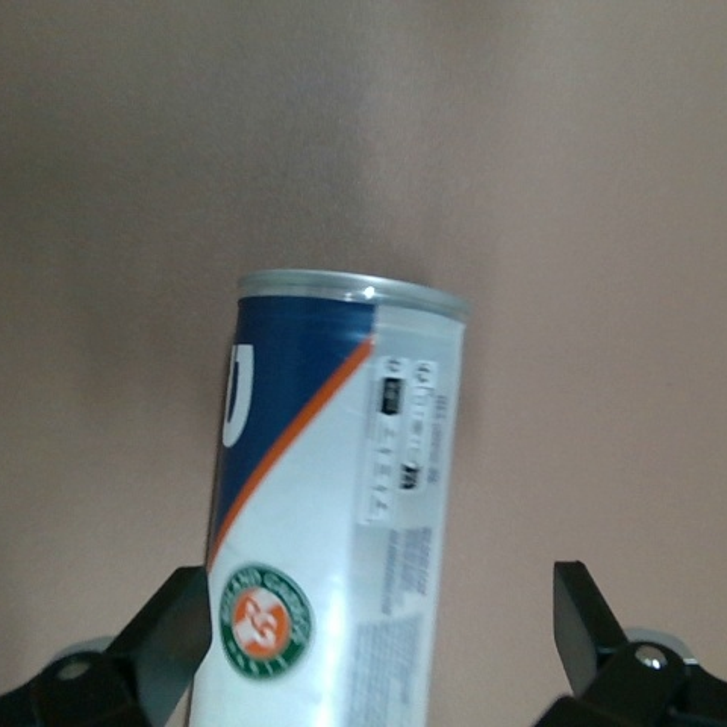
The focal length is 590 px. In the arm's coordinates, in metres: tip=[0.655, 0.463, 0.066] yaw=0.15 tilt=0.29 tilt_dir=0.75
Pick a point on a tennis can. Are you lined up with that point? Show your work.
Tennis can: at (335, 514)
Spot straight below the gripper: (383, 579)
Error right in the picture ≈ -0.013 m
Error up in the picture ≈ 0.019 m
Picture right, in the arm's axes = (cos(yaw), sin(yaw)) = (cos(0.15), sin(0.15)) = (0.989, 0.149)
Picture up, in the arm's axes = (-sin(yaw), cos(yaw)) = (-0.149, 0.989)
Move = error right × picture right + error up × picture up = -0.013 × (0.989, 0.149) + 0.019 × (-0.149, 0.989) = (-0.016, 0.017) m
Target = tip + move = (0.655, 0.463) + (-0.016, 0.017) = (0.639, 0.480) m
Length of the move = √((-0.016)² + 0.017²) = 0.023 m
Lined up (within 0.02 m)? 0.023 ≥ 0.02, so no
